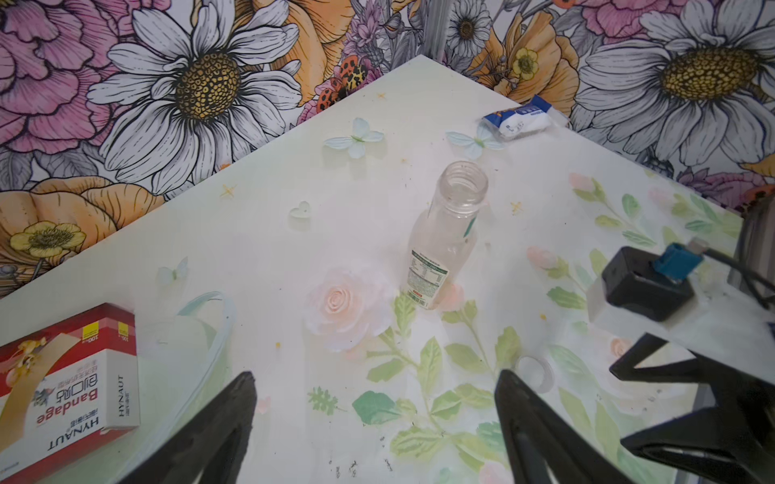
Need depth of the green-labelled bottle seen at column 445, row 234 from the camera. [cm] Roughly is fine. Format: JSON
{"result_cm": 25}

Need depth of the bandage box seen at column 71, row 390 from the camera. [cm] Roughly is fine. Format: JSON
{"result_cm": 27}

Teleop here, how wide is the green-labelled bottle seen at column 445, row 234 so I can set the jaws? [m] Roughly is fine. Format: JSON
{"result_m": 0.06}

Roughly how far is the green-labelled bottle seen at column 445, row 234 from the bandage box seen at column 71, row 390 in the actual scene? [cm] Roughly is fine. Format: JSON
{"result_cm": 40}

